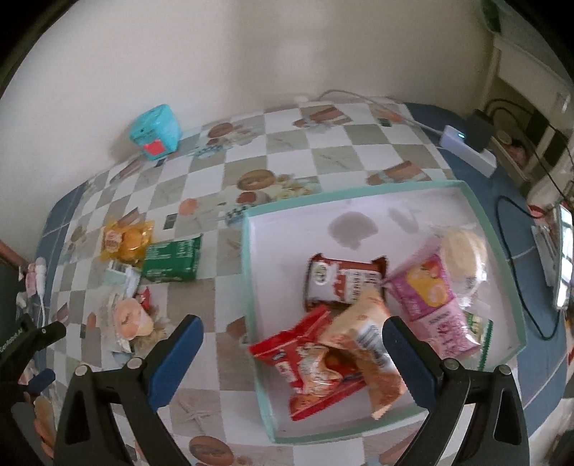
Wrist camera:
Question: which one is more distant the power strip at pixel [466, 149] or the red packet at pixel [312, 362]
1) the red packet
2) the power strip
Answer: 2

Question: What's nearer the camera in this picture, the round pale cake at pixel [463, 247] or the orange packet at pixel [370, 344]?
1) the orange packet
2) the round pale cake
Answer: 1

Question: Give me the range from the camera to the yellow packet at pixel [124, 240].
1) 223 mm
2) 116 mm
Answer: 1

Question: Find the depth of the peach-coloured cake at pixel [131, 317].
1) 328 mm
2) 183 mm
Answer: 2

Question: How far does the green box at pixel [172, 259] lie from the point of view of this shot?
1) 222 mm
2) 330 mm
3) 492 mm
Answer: 1

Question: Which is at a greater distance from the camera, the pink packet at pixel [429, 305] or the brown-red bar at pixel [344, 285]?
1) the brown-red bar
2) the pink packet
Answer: 1

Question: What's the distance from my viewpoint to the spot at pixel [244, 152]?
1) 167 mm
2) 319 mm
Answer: 2

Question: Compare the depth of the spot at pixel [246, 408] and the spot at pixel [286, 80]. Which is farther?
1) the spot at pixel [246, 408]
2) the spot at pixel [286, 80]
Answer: 2

